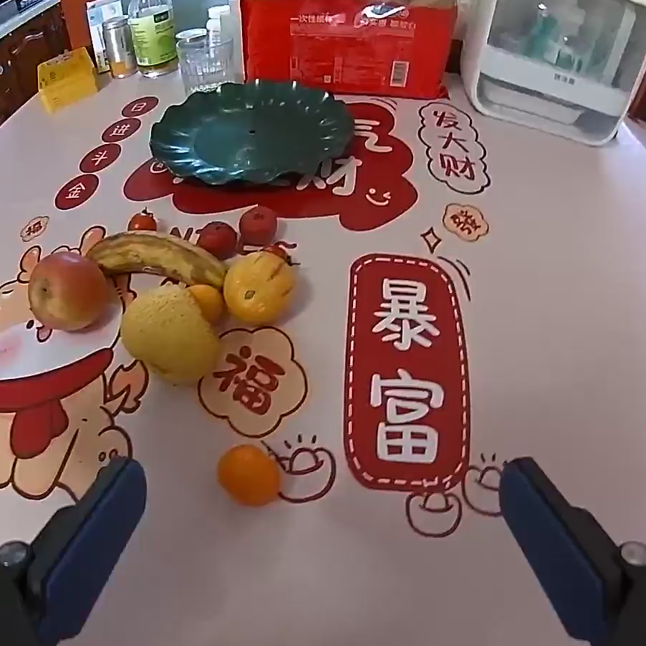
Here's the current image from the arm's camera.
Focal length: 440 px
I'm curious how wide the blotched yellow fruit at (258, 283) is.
Maybe 4.9 cm.

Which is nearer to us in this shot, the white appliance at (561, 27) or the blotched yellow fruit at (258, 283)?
I'd say the blotched yellow fruit.

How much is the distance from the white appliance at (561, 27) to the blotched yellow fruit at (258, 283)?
It comes to 53.3 cm.

